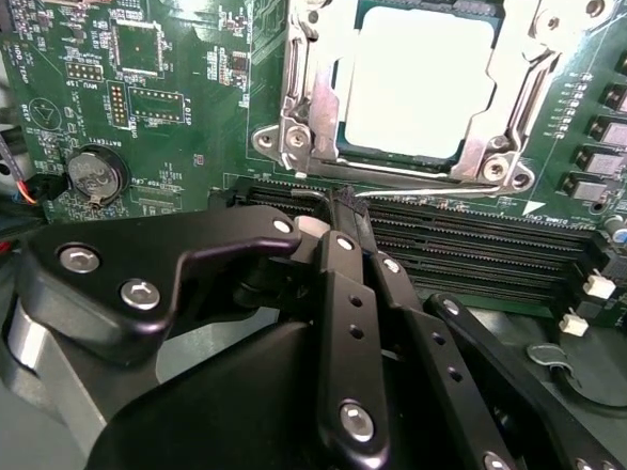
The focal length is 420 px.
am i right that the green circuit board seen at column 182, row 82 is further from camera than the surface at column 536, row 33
Yes.
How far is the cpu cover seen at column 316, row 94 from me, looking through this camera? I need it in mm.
Around 139 millimetres.
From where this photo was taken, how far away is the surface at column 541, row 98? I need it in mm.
Around 136 millimetres.
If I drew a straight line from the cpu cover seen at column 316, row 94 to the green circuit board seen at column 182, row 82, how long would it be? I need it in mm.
Around 49 millimetres.
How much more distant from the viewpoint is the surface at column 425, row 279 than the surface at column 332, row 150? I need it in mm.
Around 33 millimetres.
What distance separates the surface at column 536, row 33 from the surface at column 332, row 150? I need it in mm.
Around 70 millimetres.
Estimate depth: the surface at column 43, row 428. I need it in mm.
Around 124 millimetres.
